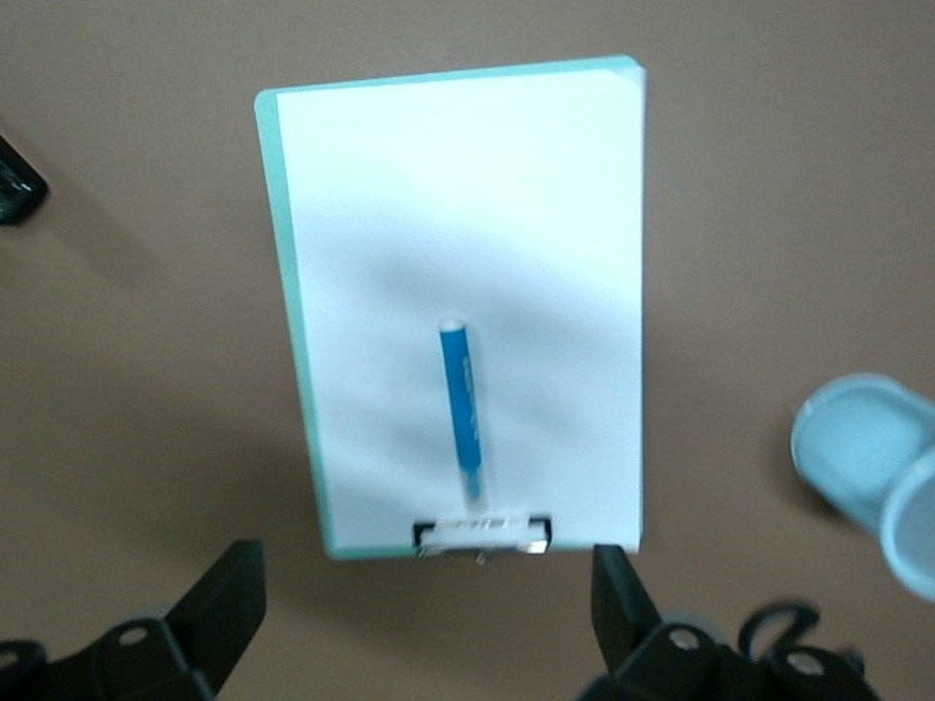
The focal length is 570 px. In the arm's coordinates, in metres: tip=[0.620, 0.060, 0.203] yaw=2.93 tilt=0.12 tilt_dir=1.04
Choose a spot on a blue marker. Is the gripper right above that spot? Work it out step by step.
Blue marker: at (453, 335)
Going straight down, the gripper lands at: (461, 377)
Error right in the image ≈ -0.005 m
Error up in the image ≈ 0.028 m
Image right, in the arm's axes = (cos(yaw), sin(yaw)) = (cos(2.93), sin(2.93)) = (-0.978, 0.210)
Image up, in the arm's axes = (-sin(yaw), cos(yaw)) = (-0.210, -0.978)
Move = error right × image right + error up × image up = -0.005 × (-0.978, 0.210) + 0.028 × (-0.210, -0.978) = (-0.001, -0.028) m
Target = tip + move = (0.620, 0.060) + (-0.001, -0.028) = (0.619, 0.032) m
Distance to move = √((-0.001)² + (-0.028)²) = 0.028 m
Lined up (within 0.02 m)? 0.028 ≥ 0.02, so no
